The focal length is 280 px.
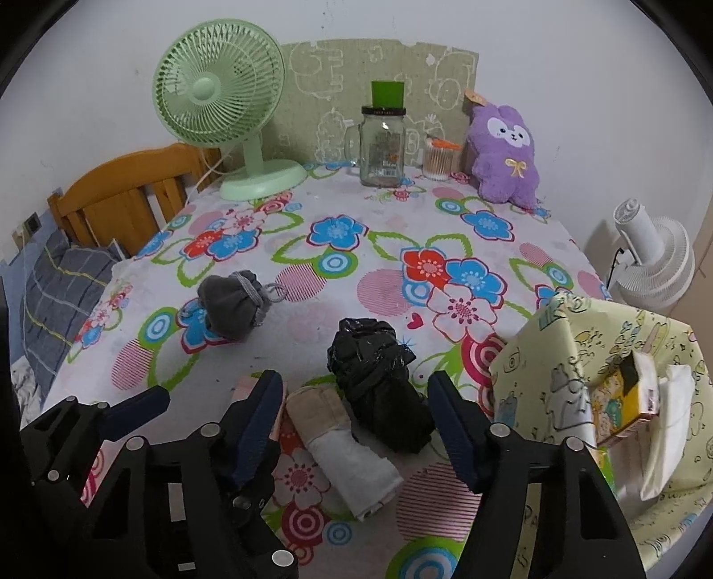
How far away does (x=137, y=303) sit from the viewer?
0.845 ft

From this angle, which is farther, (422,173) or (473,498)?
(422,173)

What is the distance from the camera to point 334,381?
0.656 ft

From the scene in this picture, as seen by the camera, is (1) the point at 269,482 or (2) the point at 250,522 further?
(1) the point at 269,482

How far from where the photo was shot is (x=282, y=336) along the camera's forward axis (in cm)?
22.7

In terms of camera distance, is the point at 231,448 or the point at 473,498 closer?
the point at 231,448

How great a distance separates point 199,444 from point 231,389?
0.138 metres

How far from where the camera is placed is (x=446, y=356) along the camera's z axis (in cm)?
21.0

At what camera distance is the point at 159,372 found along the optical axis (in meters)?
0.198

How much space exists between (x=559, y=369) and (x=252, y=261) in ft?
1.002

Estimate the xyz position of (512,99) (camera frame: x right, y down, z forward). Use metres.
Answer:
(0.324, -0.423, 0.373)

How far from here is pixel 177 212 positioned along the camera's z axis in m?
0.611

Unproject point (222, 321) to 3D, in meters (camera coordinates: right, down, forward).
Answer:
(-0.108, 0.013, 0.206)

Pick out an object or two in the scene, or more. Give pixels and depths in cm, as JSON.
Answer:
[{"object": "floral tabletop", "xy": [374, 249], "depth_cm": 30.9}, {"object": "wooden headboard", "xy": [129, 196], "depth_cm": 56.2}, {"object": "yellow-green patterned bin", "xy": [534, 379], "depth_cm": 11.8}, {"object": "beige-and-white rolled cloth", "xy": [340, 450], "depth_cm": 14.5}]

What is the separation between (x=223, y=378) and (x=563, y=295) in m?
0.242

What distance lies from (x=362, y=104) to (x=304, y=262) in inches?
15.30

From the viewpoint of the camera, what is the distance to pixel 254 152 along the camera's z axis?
0.420 metres

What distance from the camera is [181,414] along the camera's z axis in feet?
0.570
